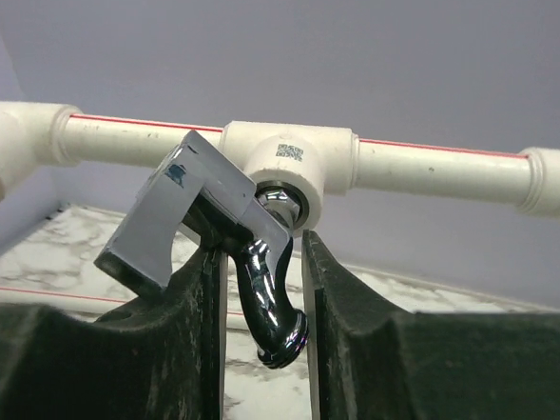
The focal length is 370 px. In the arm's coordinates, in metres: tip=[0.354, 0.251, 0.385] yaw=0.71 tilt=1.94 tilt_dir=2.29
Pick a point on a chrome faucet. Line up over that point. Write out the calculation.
Chrome faucet: pixel (197, 190)
Where the gripper would land: (266, 243)
Offset right in the image ≈ -0.018 m
Offset up in the image ≈ -0.028 m (as if seen from straight overhead; perspective puts the point's pixel above the landing spot)
Image right, in the arm's axes = (cos(yaw), sin(yaw)) = (cos(0.71), sin(0.71)) = (0.758, 0.652)
Image up, in the arm's axes = (-sin(yaw), cos(yaw)) = (-0.652, 0.758)
Move = offset right · image right + offset up · image up = -0.018 · (0.758, 0.652) + (-0.028) · (-0.652, 0.758) = (0.005, -0.033) m
Target = tip + move = (0.354, 0.251) + (0.005, -0.033) = (0.359, 0.218) m
Distance to move = √(0.005² + (-0.033)²) = 0.033 m
Lined up already (within 0.02 m)? 0.033 ≥ 0.02, so no
